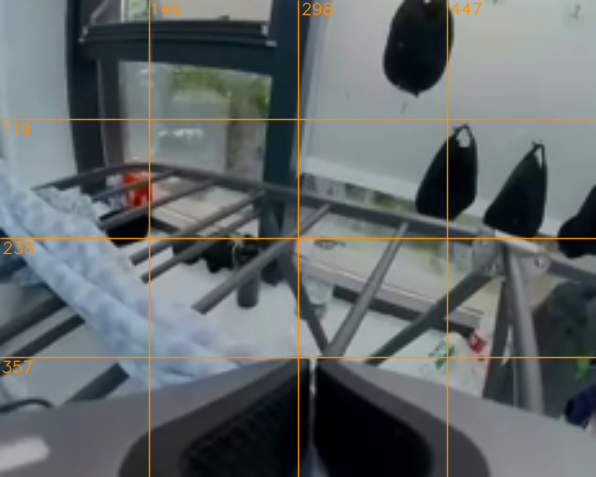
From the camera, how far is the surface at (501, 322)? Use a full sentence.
The surface at (501, 322) lies at roughly 0.351 meters from the camera.

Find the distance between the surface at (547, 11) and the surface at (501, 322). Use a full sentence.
As the crow flies, the surface at (547, 11) to the surface at (501, 322) is 0.678 meters.

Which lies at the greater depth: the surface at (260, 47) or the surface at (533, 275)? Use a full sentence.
Comparing the surface at (533, 275) and the surface at (260, 47), the more distant object is the surface at (260, 47).

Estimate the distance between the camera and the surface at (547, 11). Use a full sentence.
The depth of the surface at (547, 11) is 0.426 meters.

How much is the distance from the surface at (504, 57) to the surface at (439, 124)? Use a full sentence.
The surface at (439, 124) lies at a distance from the surface at (504, 57) of about 0.220 meters.

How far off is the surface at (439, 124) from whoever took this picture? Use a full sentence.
The surface at (439, 124) has a depth from the camera of 0.648 meters.

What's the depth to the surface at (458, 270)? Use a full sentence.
From the lens, the surface at (458, 270) is about 0.855 meters away.

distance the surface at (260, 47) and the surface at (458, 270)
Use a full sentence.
The surface at (260, 47) and the surface at (458, 270) are 0.845 meters apart.

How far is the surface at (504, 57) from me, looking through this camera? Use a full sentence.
Looking through the camera, the surface at (504, 57) is about 0.518 meters away.

